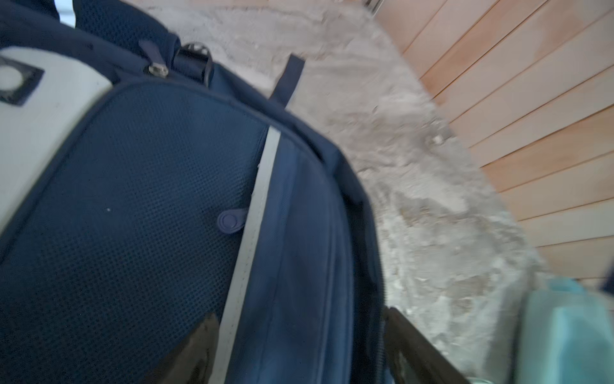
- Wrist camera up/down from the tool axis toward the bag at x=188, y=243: Up.
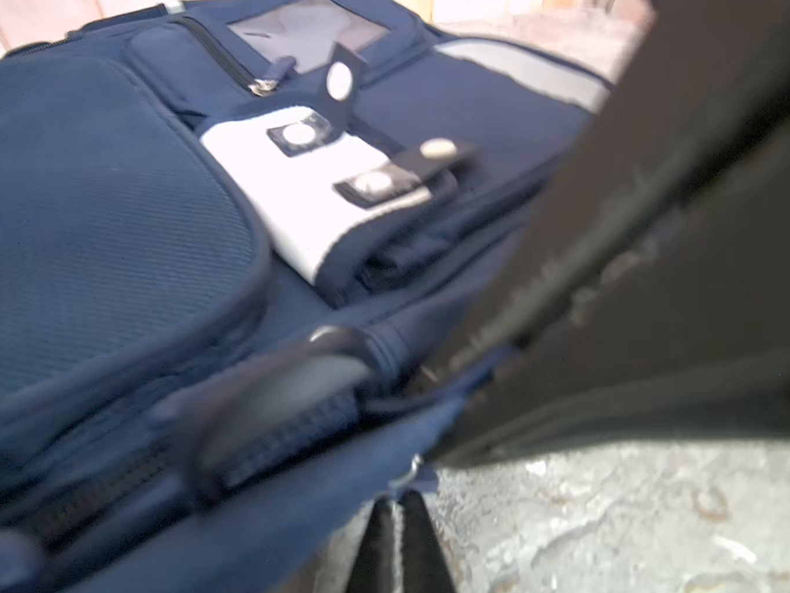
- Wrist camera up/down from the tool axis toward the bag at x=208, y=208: Up.
